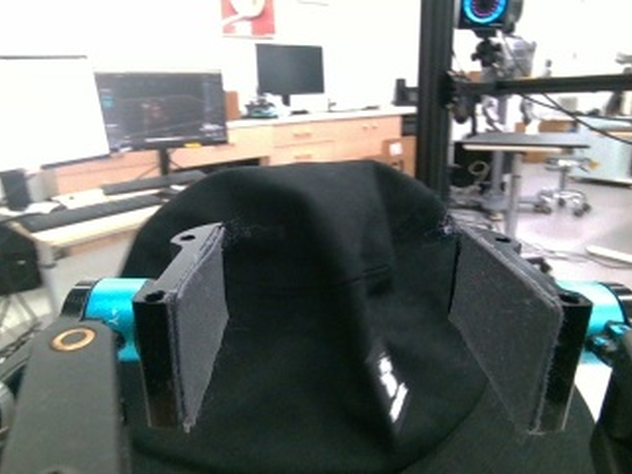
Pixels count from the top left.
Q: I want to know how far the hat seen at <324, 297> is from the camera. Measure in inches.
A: About 7.5 inches.
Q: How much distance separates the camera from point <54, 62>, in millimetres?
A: 1395 millimetres.
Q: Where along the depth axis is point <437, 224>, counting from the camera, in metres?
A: About 0.236 metres.
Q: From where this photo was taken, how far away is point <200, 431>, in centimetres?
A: Estimated at 17.2 centimetres.
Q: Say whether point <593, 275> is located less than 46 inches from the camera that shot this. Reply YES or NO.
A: NO.
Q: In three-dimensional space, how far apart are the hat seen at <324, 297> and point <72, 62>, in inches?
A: Looks like 64.4 inches.
